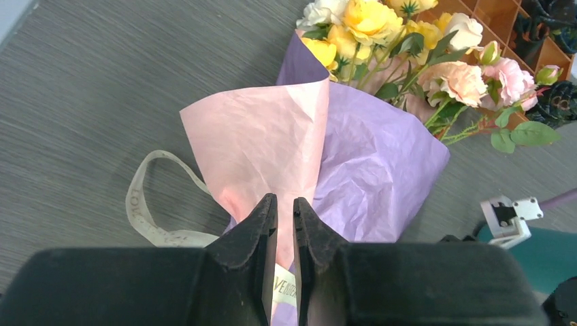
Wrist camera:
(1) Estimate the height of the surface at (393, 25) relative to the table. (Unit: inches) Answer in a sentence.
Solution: It's 3.4 inches up.
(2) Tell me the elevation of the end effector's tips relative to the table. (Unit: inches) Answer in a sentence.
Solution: The drop is 7.9 inches.
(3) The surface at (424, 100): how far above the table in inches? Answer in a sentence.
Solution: Its height is 0.9 inches.
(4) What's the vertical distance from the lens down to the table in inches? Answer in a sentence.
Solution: It's 13.4 inches up.
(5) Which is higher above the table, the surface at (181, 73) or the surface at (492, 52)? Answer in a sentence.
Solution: The surface at (492, 52) is higher.
